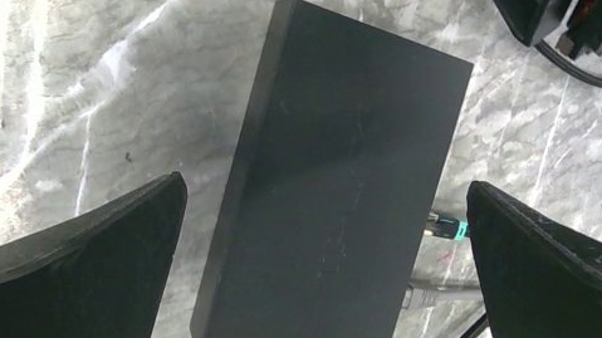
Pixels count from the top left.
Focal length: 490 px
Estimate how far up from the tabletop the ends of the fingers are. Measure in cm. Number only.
8.9
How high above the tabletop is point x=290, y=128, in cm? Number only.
2.5
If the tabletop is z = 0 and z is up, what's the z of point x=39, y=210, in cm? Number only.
0.0
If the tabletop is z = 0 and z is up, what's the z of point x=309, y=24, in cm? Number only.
2.5
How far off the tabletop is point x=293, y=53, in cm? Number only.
2.5
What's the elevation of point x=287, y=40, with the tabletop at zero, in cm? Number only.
2.5
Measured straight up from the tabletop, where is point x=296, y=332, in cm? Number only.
2.6
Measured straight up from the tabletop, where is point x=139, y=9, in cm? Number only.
0.0
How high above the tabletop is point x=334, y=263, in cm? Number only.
2.6
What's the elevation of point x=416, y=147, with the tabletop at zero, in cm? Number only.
2.5
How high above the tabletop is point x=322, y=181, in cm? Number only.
2.5
